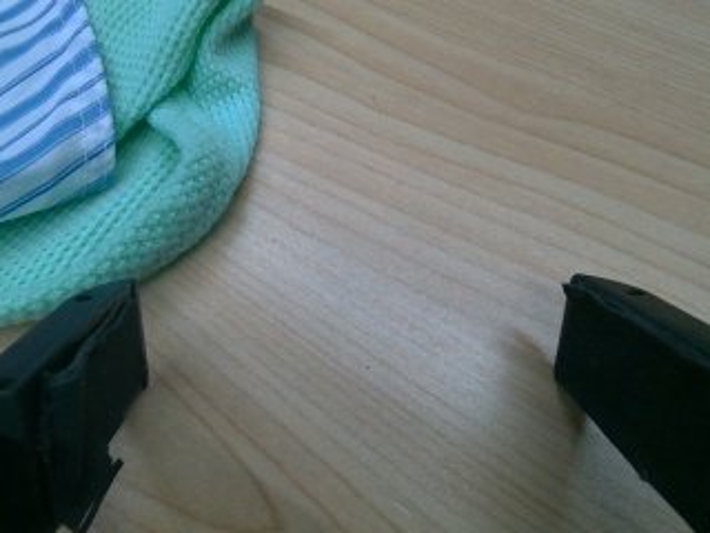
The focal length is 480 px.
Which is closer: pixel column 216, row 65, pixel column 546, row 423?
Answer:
Pixel column 546, row 423
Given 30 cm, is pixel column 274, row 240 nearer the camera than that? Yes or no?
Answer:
Yes
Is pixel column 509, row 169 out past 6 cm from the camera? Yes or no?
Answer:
Yes
